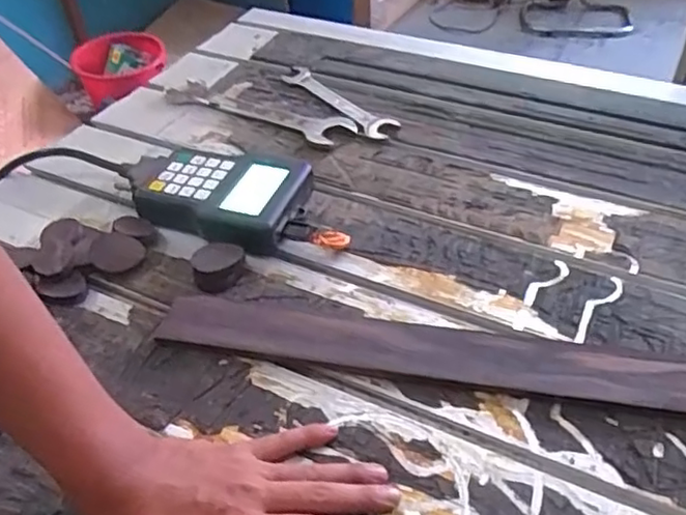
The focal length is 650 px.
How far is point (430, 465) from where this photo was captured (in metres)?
0.427

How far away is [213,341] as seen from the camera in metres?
0.503

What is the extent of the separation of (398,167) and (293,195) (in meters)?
0.133

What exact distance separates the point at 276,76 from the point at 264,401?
1.613 feet

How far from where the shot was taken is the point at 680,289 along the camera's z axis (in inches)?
20.78

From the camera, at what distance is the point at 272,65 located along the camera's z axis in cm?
85.6

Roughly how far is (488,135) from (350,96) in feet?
0.587

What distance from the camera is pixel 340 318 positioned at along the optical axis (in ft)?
1.692

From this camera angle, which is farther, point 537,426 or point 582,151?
point 582,151

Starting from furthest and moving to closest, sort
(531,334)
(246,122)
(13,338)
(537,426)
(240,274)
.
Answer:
(246,122)
(240,274)
(531,334)
(537,426)
(13,338)

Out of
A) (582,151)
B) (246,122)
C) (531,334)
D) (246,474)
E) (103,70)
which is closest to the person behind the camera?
(246,474)

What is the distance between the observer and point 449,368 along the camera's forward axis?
0.468 m

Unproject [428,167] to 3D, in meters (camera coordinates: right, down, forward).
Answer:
(0.088, -0.093, 0.670)

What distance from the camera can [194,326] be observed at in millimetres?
509

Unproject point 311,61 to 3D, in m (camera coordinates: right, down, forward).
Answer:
(-0.041, -0.256, 0.853)

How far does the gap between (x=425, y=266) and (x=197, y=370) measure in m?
0.211

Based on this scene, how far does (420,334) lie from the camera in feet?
1.622

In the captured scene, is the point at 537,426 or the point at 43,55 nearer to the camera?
the point at 537,426

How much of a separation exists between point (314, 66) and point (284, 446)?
0.554m

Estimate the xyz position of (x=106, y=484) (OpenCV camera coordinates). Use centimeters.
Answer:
(-13.5, 12.9, 37.3)

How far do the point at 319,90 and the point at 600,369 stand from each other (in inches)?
19.19

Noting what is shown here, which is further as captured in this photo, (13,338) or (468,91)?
(468,91)

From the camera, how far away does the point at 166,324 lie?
516 millimetres
